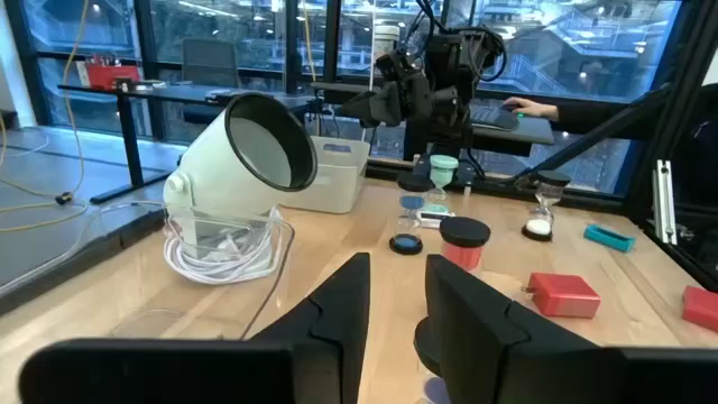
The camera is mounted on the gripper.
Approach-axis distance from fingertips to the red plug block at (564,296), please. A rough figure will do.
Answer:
22 cm.
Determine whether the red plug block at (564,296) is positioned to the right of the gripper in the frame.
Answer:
Yes
